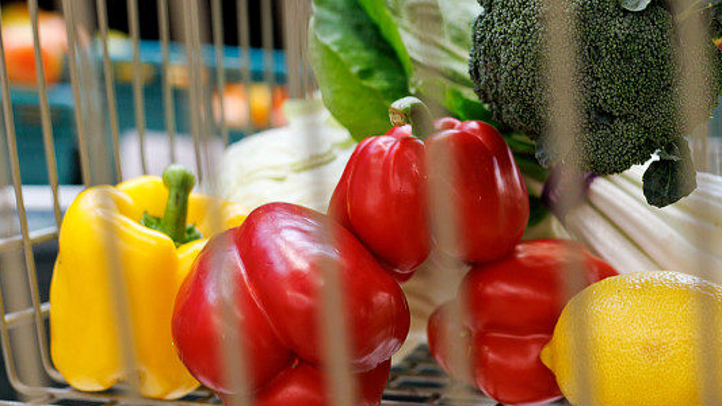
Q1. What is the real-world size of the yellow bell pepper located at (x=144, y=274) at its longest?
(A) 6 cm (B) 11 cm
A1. B

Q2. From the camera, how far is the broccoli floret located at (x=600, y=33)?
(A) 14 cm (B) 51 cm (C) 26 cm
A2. B

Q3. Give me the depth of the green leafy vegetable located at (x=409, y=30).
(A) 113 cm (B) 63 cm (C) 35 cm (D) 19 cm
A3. B

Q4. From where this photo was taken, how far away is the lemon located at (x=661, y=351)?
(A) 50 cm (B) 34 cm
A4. A

